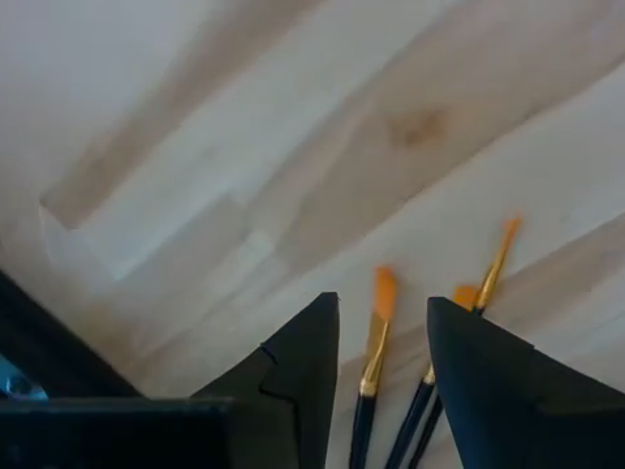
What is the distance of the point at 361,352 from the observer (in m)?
0.178

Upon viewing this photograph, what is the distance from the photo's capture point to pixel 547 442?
0.052m

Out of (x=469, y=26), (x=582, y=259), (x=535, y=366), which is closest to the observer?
(x=535, y=366)

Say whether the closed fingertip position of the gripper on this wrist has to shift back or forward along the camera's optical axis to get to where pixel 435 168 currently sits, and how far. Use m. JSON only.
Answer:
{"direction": "forward", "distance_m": 0.031}

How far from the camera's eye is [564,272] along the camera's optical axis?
145mm

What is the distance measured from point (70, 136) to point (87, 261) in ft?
0.178

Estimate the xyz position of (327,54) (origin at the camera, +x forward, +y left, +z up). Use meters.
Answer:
(0.132, -0.005, 0.056)

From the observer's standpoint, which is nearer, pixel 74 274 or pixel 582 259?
pixel 582 259

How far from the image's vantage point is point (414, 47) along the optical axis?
0.126 meters

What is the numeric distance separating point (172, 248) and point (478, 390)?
136 mm

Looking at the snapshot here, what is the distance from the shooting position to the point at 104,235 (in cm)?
17.9

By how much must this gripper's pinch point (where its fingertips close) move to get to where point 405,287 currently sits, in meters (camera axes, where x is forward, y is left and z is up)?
(0.053, -0.018, 0.000)

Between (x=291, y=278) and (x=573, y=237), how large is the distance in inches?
4.12

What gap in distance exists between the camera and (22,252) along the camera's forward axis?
0.632ft

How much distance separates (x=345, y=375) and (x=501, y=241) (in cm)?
8.9

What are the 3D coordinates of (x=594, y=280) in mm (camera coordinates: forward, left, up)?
(144, -102, -17)

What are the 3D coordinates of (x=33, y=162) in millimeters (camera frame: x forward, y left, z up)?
(172, 108, 28)

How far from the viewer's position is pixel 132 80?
0.489 ft

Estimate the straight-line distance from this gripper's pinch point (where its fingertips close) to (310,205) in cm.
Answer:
5.9

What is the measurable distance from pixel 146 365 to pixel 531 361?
0.612 feet

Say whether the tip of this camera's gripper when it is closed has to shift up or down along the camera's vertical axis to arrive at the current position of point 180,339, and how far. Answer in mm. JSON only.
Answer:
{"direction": "down", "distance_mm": 28}

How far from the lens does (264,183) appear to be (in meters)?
0.155

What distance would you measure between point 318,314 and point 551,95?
9.8cm

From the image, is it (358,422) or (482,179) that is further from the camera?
(358,422)

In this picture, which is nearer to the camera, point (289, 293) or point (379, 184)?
point (379, 184)

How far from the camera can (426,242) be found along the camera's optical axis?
0.151 m

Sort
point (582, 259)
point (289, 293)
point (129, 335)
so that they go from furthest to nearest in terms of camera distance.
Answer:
point (129, 335) > point (289, 293) > point (582, 259)
